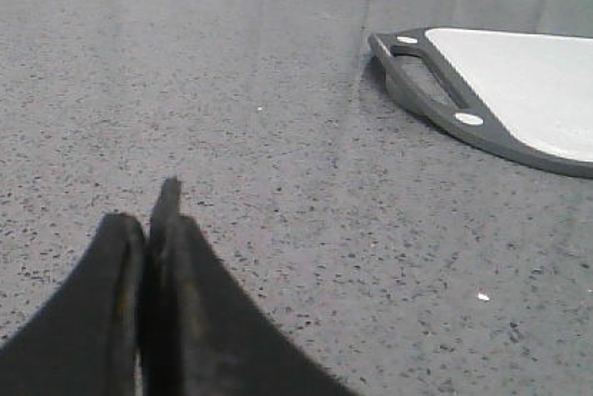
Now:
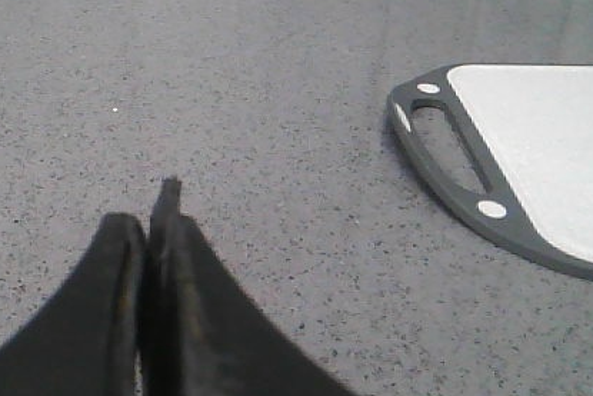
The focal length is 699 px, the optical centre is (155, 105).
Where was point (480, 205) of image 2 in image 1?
[458, 115]
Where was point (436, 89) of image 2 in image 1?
[414, 40]
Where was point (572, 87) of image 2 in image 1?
[545, 48]
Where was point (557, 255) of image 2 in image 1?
[532, 152]
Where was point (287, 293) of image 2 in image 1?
[265, 168]
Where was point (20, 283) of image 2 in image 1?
out of view
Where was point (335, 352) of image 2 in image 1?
[311, 209]
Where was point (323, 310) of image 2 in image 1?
[300, 181]
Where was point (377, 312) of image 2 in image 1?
[354, 185]
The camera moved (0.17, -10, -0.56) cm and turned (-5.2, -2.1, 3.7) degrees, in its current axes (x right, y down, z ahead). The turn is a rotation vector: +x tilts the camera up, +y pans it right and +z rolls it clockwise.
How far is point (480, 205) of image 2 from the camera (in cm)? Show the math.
Match in image 1: (458, 115)
Lens distortion: small
Without the rotation = (458, 115) rotated by (5.2, 2.1, -3.7) degrees = (488, 30)
Disparity in y = 30 - 205 = -175 px
Pixels from centre = 30 - 105 = -75 px
Depth = (focal length × move down - pixels from centre × move ahead) / disparity = (699 × (-10) - (-75) × (-0.56)) / (-175) = (-6990 - 42) / (-175) = -7032 / (-175) = 40.2 cm
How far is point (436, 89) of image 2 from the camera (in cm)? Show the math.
Match in image 1: (414, 40)
Lens distortion: small
Without the rotation = (414, 40) rotated by (5.2, 2.1, -3.7) degrees = (440, -44)
Disparity in y = -44 - 89 = -133 px
Pixels from centre = -44 - 105 = -149 px
Depth = (focal length × move down - pixels from centre × move ahead) / disparity = (699 × (-10) - (-149) × (-0.56)) / (-133) = (-6990 - 83.44) / (-133) = -7073.44 / (-133) = 53.2 cm
